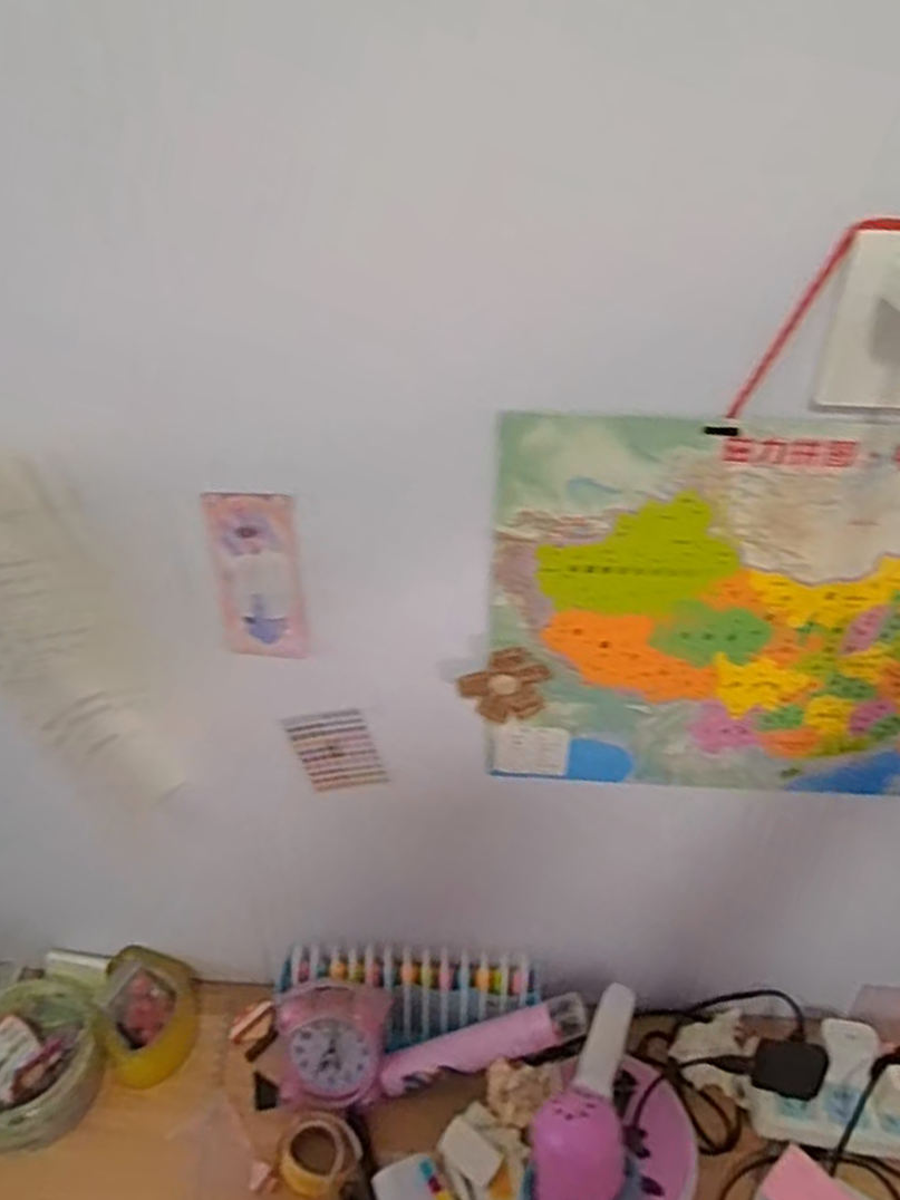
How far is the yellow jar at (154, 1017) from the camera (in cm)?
79.0
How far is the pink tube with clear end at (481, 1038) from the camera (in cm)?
73.1
